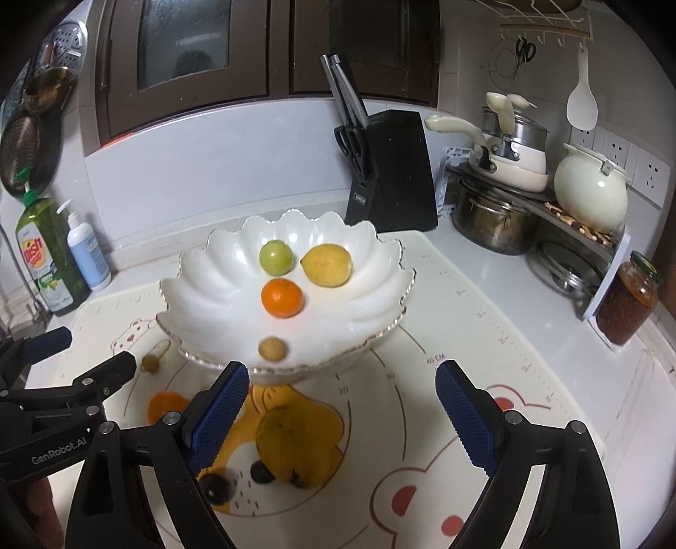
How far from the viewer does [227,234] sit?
351 millimetres

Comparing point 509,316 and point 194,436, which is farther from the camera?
point 509,316

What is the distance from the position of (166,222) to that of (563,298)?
2.473ft

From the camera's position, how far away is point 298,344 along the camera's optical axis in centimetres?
27.1

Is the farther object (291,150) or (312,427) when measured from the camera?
(291,150)

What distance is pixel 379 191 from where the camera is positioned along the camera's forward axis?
40.1cm

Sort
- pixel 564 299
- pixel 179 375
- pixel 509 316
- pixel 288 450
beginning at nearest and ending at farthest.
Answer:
pixel 288 450 → pixel 179 375 → pixel 509 316 → pixel 564 299

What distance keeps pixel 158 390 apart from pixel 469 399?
0.290 m

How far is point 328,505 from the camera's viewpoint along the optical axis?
15.1cm

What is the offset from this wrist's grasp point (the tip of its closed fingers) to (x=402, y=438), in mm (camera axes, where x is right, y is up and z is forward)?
(52, -93, 68)

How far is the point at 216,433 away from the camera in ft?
0.244

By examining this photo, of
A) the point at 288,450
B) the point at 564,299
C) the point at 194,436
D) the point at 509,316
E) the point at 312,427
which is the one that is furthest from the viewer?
the point at 564,299

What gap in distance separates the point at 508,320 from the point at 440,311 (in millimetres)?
103

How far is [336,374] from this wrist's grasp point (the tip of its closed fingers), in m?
0.131

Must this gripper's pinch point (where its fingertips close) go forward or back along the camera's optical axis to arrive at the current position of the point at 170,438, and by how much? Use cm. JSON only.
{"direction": "back", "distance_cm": 7.2}

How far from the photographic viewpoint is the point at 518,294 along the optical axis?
0.352 meters

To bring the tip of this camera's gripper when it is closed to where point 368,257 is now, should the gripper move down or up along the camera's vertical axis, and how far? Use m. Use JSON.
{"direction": "up", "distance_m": 0.080}

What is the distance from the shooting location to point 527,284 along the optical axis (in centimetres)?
37.4

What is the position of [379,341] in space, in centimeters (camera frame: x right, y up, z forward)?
(4.2, -5.7, 28.5)

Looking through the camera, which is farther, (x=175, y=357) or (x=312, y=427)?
(x=175, y=357)

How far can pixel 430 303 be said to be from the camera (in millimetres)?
335

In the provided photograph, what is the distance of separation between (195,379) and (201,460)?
0.691 ft

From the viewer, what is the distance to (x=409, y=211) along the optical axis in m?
0.447

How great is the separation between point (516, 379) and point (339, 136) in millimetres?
441

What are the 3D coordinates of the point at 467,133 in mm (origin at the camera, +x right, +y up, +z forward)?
(205, 257, 332)

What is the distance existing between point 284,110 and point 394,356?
1.398ft

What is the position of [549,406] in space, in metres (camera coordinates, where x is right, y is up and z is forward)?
(0.232, -0.129, 0.200)
